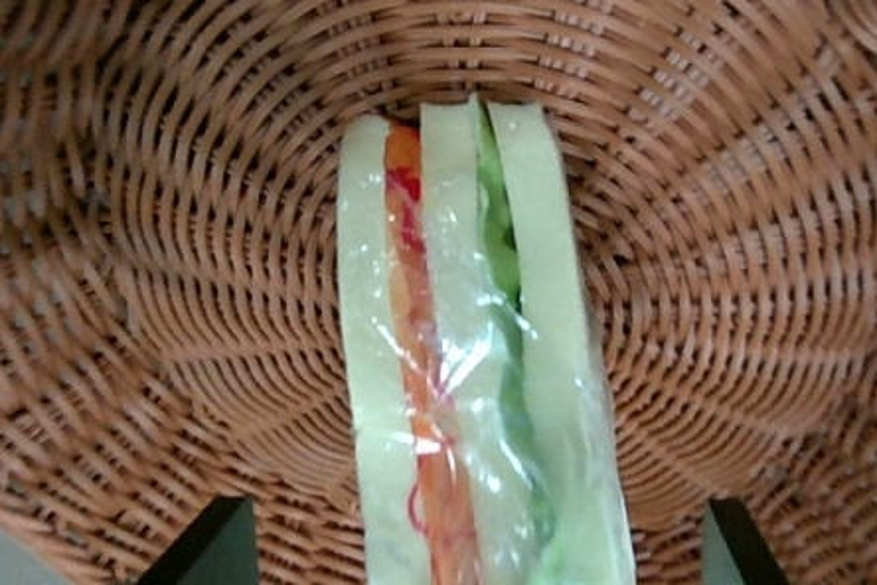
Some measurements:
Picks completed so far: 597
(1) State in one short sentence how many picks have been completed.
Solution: So far, 597 picks have been completed.
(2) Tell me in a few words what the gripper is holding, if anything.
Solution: Nothing, it's empty.
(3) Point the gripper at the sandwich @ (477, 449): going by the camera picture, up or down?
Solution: Up
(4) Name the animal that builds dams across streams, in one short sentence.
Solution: Beavers build dams across streams.
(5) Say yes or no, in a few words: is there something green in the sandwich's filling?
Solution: Yes, there's a green layer.
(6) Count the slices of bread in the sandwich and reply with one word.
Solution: Three
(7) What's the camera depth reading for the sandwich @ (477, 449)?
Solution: 14.9 cm
